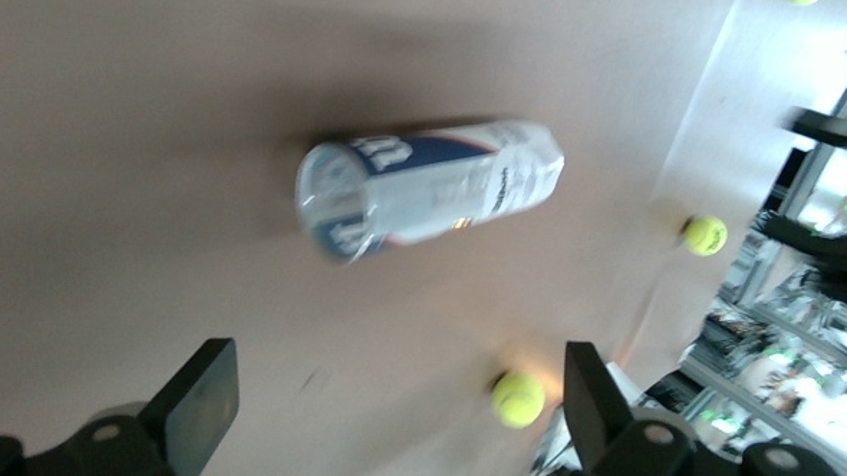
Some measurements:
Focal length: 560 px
To point straight at the can at 431,189, the robot's hand shifts in its camera picture up.
Along the tool axis, the can at 431,189 sits beyond the tool tip by 8 in.
